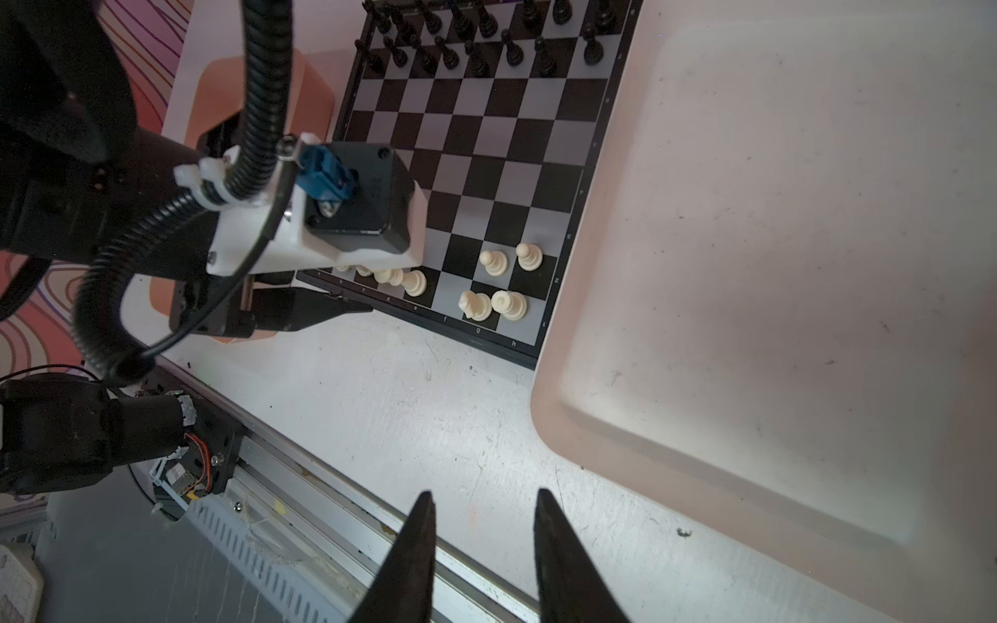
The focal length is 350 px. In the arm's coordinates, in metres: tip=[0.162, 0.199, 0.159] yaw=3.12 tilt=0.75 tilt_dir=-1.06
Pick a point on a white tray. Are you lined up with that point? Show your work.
White tray: pixel (766, 370)
Where the gripper would land, going straight down: (570, 431)
Error right in the picture ~ 0.102 m
Error up in the picture ~ 0.033 m
Picture right, in the arm's axes = (cos(yaw), sin(yaw)) = (cos(3.12), sin(3.12)) = (-1.000, 0.022)
Picture up, in the arm's axes = (-sin(yaw), cos(yaw)) = (-0.022, -1.000)
Move = error right * picture right + error up * picture up = 0.102 * (-1.000, 0.022) + 0.033 * (-0.022, -1.000) = (-0.103, -0.031) m
Target = tip + move = (0.162, 0.199) + (-0.103, -0.031) = (0.059, 0.168) m
Distance to move = sqrt((-0.103)**2 + (-0.031)**2) = 0.108 m
Lined up (within 0.02 m)? 0.108 >= 0.02, so no
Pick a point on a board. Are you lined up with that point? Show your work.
Board: pixel (496, 141)
Where the gripper would land, going straight down: (570, 431)
Error right in the picture ~ -0.041 m
Error up in the picture ~ 0.186 m
Picture right, in the arm's axes = (cos(yaw), sin(yaw)) = (cos(3.12), sin(3.12)) = (-1.000, 0.022)
Picture up, in the arm's axes = (-sin(yaw), cos(yaw)) = (-0.022, -1.000)
Move = error right * picture right + error up * picture up = -0.041 * (-1.000, 0.022) + 0.186 * (-0.022, -1.000) = (0.037, -0.187) m
Target = tip + move = (0.162, 0.199) + (0.037, -0.187) = (0.199, 0.012) m
Distance to move = sqrt(0.037**2 + (-0.187)**2) = 0.191 m
Lined up (within 0.02 m)? 0.191 >= 0.02, so no
